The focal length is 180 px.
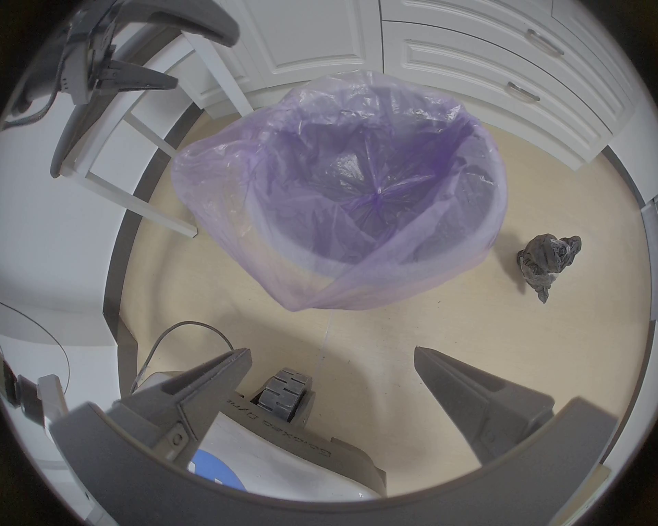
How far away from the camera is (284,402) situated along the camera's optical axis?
0.680ft

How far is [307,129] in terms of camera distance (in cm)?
16.6

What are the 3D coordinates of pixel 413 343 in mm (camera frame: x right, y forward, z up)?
(158, 296, -149)

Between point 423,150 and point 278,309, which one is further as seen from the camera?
point 278,309

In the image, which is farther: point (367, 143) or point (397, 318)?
point (397, 318)

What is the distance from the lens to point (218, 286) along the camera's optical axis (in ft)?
1.327

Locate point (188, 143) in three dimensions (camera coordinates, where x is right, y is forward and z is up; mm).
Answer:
(-694, 628, 595)

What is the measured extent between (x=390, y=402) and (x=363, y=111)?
459 mm

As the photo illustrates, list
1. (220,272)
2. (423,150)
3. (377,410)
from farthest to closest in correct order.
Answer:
1. (220,272)
2. (377,410)
3. (423,150)

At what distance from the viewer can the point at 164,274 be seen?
1.536 feet

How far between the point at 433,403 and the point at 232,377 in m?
0.383

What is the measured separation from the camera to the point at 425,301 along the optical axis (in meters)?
0.309

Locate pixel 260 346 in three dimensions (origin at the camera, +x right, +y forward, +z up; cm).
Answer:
(-14.8, 35.0, -17.9)

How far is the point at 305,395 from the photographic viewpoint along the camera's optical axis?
9.87 inches

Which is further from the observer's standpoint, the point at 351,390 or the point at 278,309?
the point at 278,309

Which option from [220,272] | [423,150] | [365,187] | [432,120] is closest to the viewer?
[432,120]

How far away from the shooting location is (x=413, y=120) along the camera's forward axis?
153 millimetres

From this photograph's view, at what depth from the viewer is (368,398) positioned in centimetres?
28.8

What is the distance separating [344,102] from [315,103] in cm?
3.4

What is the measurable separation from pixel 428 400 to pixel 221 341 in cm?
47.5

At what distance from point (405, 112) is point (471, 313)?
355mm

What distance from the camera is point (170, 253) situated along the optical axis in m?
0.479

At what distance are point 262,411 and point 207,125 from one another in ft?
3.593
